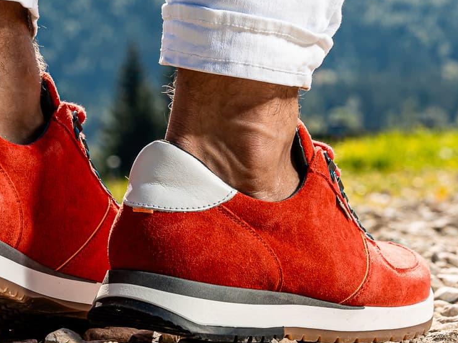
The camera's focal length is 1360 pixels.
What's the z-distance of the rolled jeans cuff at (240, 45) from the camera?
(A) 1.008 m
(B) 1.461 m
A
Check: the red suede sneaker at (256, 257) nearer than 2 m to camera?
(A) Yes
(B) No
A
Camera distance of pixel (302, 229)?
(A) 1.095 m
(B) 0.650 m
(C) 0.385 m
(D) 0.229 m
A
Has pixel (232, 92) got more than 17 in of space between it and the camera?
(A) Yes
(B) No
A
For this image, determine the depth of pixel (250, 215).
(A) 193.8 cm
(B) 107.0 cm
B
